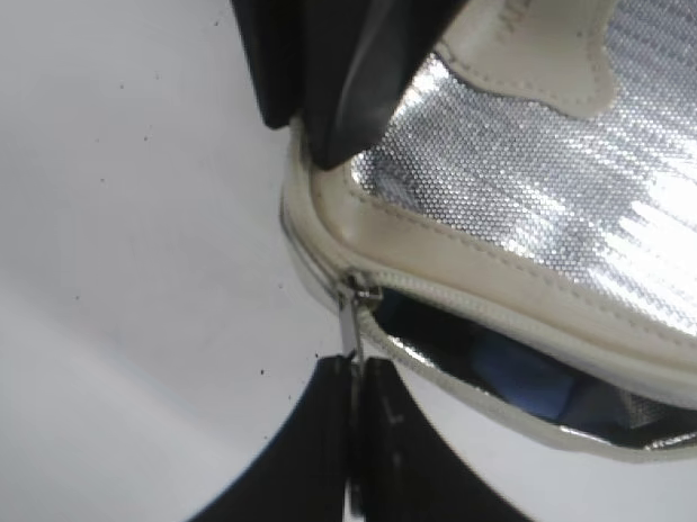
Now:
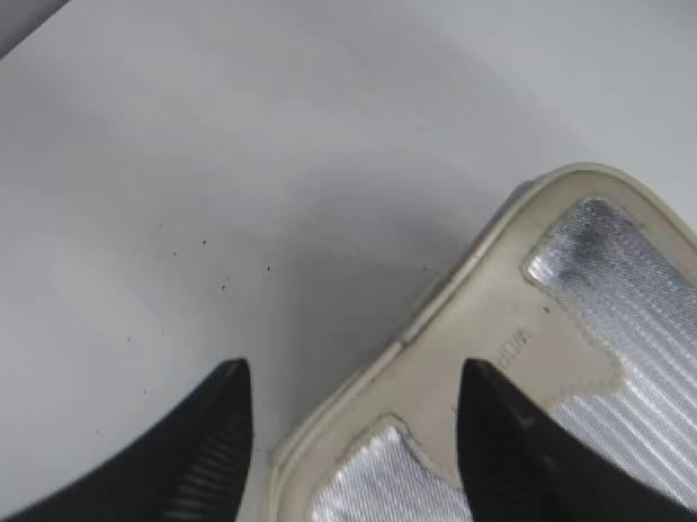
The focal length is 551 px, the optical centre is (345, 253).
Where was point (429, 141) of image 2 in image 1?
out of view
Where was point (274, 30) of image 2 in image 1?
out of view
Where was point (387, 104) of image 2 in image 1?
out of view
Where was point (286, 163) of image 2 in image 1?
out of view
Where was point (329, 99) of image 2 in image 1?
out of view
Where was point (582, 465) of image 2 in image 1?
on the gripper
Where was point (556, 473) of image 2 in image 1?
on the gripper
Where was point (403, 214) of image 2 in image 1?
out of view
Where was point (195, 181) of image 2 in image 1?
out of view
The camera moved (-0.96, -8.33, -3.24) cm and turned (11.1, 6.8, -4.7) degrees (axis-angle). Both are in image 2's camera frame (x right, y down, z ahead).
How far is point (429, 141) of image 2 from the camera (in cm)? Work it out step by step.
In image 1: out of view, so can't triangulate
Depth ~ 35.3 cm
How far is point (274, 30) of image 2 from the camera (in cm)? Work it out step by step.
In image 1: out of view, so can't triangulate
Depth ~ 36.7 cm
